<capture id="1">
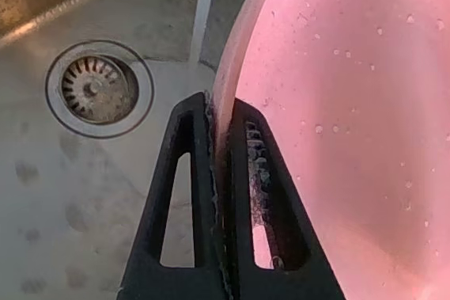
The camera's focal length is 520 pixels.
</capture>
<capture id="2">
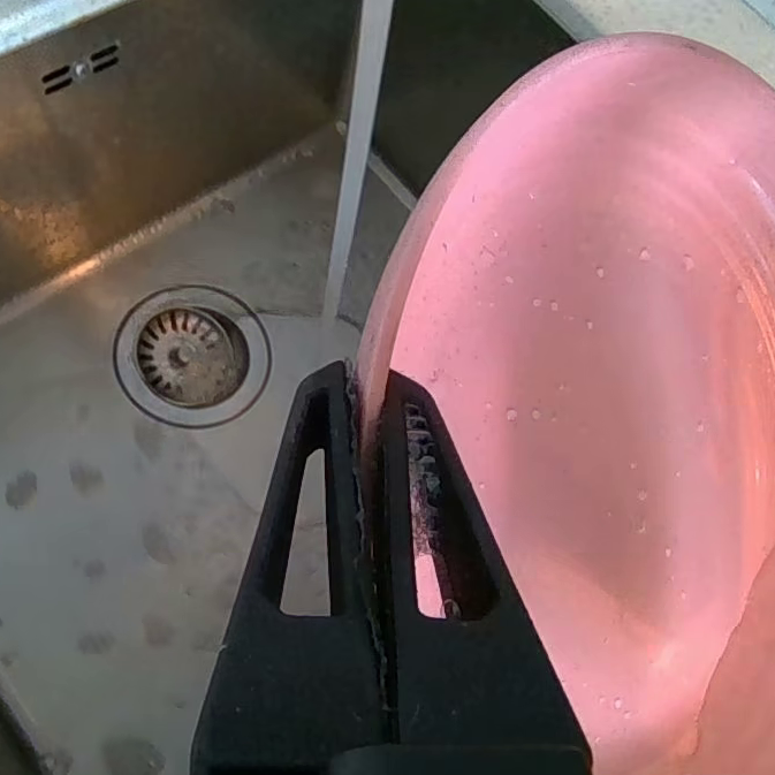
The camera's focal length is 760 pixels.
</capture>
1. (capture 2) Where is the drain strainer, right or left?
left
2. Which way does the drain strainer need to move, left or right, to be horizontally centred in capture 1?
right
